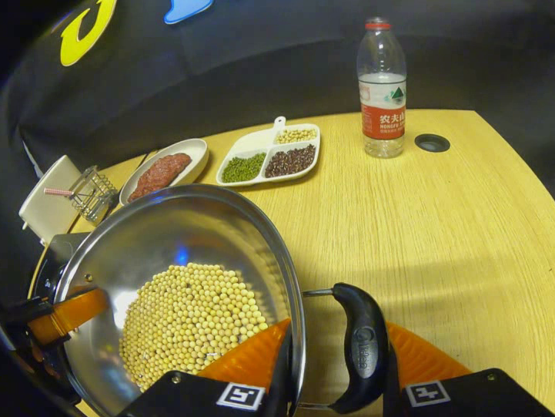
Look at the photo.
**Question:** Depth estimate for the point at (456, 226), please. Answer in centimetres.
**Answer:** 20.0 cm or so.

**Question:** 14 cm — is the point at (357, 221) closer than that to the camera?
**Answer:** no

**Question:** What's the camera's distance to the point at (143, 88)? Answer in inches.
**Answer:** Somewhere near 18.2 in.

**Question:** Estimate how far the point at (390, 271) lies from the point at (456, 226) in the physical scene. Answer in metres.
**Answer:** About 0.091 m.

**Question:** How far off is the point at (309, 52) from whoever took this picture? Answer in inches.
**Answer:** Close to 14.0 in.

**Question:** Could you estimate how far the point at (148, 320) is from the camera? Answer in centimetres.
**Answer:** Approximately 20.0 cm.

